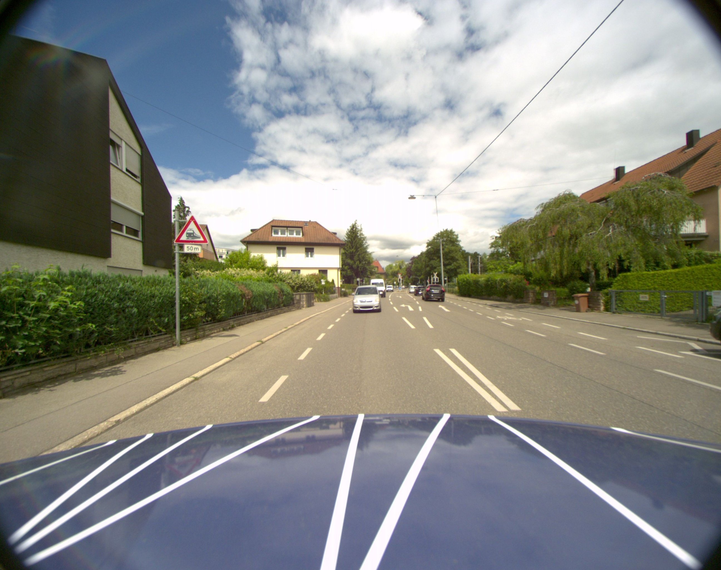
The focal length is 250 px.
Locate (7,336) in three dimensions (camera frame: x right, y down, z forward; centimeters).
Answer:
(-495, 67, 353)

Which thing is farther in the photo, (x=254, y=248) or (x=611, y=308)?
(x=254, y=248)

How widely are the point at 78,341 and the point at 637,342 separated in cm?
1320

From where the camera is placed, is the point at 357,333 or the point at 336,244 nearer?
the point at 357,333

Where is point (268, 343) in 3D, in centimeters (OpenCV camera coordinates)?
(-280, 167, 760)

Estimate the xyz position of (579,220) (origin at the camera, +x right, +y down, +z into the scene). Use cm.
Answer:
(1146, -357, 1335)

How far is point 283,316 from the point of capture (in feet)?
46.5

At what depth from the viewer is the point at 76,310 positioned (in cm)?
445

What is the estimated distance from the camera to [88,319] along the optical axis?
461 cm

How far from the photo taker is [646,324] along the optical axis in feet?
31.6

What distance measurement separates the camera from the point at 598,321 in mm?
10845

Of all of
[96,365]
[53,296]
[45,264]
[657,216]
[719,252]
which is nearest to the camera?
[53,296]

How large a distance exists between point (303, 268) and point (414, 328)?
2462cm

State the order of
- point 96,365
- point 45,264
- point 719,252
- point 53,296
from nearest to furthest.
point 53,296, point 96,365, point 45,264, point 719,252

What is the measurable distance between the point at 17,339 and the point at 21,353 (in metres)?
0.23

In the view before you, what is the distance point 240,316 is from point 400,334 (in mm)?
6423

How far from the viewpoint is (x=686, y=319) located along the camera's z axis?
33.0 feet

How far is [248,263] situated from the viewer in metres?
25.7

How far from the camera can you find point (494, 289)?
2294cm

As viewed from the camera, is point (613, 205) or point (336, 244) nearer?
point (613, 205)

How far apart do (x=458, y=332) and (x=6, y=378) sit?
985 centimetres

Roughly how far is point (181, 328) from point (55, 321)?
2.78 meters

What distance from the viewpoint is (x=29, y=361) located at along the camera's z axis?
366 cm
